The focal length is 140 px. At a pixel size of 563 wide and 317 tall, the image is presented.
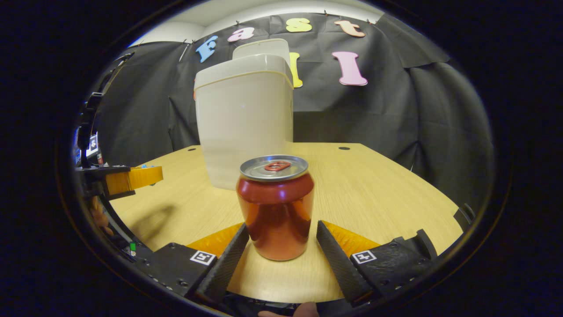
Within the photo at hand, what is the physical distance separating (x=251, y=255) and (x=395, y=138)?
93.2 centimetres

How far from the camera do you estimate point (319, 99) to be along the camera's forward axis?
69.1 centimetres

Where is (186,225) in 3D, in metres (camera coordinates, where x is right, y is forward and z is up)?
(-0.151, 0.160, -0.108)

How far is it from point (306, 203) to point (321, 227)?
55 millimetres

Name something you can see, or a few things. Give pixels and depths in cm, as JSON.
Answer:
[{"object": "red pop can", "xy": [276, 207], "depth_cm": 9.1}]

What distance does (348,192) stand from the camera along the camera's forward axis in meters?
0.248

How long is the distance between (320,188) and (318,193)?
0.076ft

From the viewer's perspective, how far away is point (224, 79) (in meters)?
0.197

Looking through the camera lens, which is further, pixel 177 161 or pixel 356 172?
pixel 177 161

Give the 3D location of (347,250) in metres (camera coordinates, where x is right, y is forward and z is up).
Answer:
(0.049, 0.080, -0.075)

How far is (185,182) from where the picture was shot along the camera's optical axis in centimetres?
30.9

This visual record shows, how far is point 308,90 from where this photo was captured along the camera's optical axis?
68.7 cm

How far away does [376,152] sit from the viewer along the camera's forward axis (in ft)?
1.679

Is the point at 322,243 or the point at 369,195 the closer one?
the point at 322,243

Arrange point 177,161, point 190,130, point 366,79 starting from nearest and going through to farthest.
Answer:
1. point 177,161
2. point 366,79
3. point 190,130

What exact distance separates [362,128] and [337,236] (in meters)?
0.770

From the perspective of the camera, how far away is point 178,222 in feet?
0.533

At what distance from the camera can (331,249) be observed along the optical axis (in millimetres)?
91
